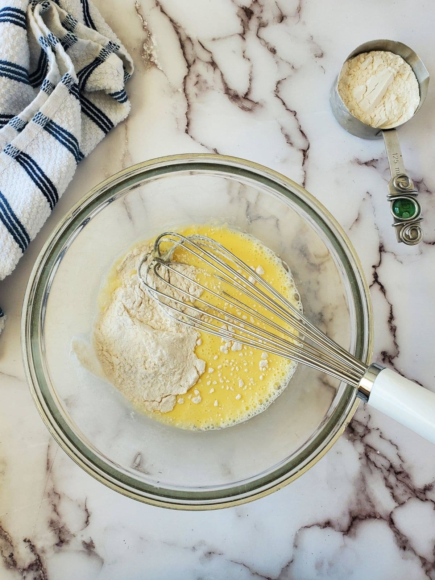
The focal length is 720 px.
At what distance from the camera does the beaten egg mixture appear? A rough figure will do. Around 54 centimeters
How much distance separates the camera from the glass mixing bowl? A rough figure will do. Around 54 centimeters
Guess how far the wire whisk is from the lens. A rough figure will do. Around 51 centimeters
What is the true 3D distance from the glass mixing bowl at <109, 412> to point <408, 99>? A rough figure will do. Around 33 centimeters
